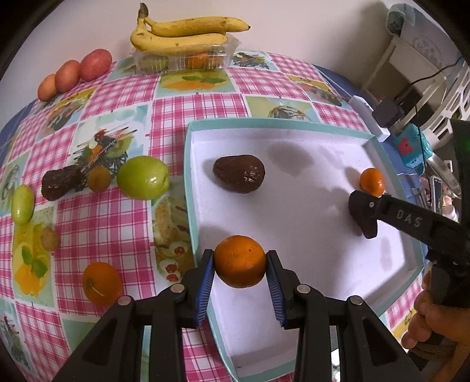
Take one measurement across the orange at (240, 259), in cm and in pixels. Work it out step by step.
Actual span ≈ 3.4 cm
Edges: (240, 235), (240, 287)
Span in the image = 287 − 235 = 52 px
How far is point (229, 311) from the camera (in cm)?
12.8
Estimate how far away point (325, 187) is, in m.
0.192
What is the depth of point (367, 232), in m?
0.164
